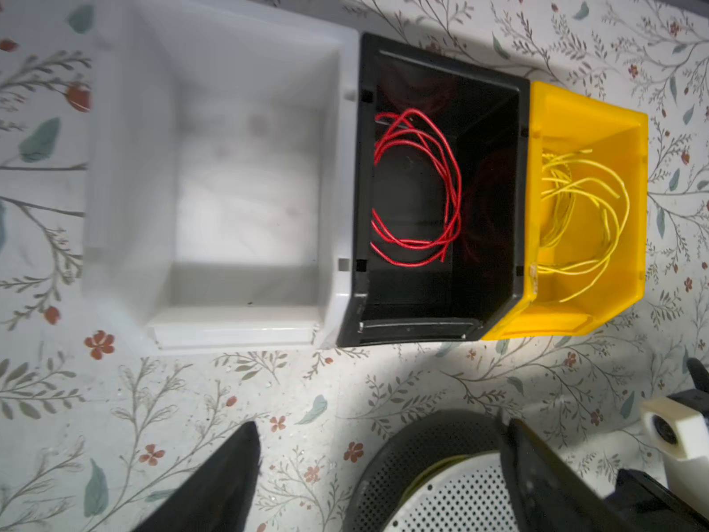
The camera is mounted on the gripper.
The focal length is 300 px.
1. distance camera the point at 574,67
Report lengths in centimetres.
29.8 centimeters
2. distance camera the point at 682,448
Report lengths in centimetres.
18.5 centimeters
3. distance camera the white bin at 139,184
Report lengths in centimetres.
16.3 centimeters
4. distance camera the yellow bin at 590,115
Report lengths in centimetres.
21.3 centimeters
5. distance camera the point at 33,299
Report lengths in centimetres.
20.7 centimeters
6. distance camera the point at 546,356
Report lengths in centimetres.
29.6 centimeters
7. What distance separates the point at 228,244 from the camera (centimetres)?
22.7 centimeters
